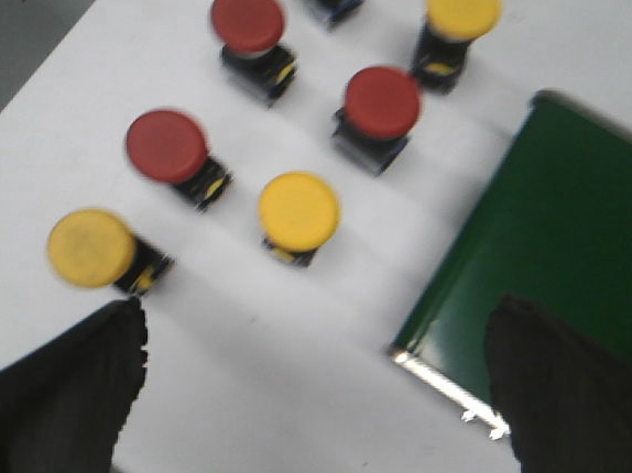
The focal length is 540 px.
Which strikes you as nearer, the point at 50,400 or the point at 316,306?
the point at 50,400

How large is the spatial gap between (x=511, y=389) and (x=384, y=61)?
0.877ft

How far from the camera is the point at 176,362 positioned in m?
0.308

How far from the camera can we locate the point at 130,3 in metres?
0.344

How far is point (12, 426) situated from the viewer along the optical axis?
0.072m

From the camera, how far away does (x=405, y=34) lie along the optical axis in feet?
1.128

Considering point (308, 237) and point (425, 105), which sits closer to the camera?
point (308, 237)

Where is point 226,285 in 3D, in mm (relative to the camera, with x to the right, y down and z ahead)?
(-52, 28, 315)

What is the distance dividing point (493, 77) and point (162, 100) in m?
0.209

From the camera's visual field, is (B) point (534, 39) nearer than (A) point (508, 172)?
No

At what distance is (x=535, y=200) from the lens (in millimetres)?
254

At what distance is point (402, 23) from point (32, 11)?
1.079m

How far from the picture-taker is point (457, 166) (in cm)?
32.9

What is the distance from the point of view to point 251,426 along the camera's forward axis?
303 mm

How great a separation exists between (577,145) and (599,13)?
0.482ft

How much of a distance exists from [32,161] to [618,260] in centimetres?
32.3

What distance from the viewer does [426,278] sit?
0.317 meters

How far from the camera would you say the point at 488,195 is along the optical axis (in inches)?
10.26

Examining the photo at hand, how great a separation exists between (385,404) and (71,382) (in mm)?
241

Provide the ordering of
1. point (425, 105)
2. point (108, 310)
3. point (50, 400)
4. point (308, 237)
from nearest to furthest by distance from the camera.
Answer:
point (50, 400)
point (108, 310)
point (308, 237)
point (425, 105)

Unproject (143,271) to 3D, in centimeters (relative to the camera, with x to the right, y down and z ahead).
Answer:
(-8.8, 1.8, 28.0)

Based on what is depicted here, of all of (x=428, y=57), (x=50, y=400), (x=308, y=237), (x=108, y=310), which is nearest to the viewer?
(x=50, y=400)

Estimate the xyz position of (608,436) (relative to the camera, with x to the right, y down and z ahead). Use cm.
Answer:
(4.3, 2.9, 8.1)
